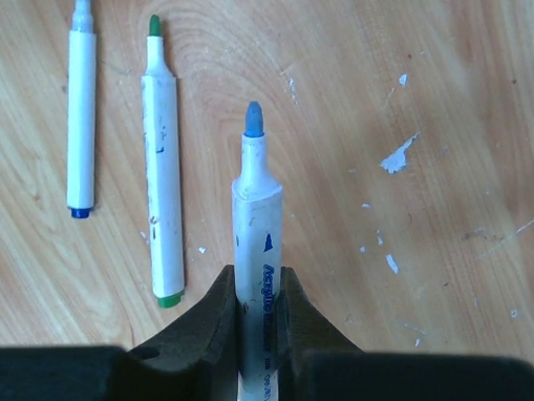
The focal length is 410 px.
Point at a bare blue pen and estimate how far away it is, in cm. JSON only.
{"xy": [257, 201], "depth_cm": 10.0}
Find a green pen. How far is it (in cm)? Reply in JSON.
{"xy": [163, 185], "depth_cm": 15.6}
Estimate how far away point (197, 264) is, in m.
0.175
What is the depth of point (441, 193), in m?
0.155
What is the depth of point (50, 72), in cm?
15.8
